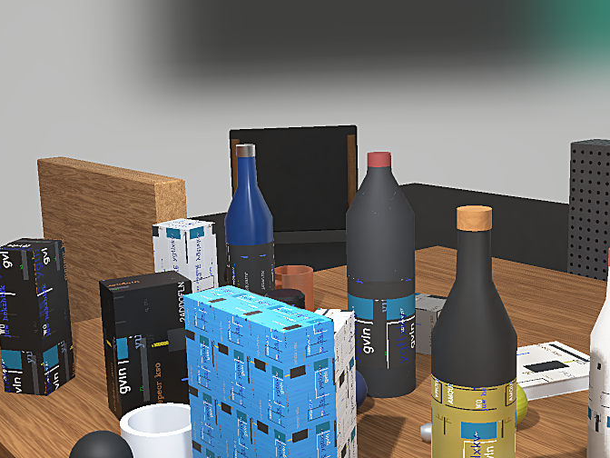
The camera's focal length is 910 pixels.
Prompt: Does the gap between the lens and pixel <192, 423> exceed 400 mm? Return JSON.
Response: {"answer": true}

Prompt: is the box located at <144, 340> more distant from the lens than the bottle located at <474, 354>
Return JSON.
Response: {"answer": true}

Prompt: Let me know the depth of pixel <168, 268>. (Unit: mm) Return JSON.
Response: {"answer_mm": 1359}

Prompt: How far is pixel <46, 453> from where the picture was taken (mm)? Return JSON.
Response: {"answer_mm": 1029}

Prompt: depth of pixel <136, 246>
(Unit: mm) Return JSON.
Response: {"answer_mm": 2484}

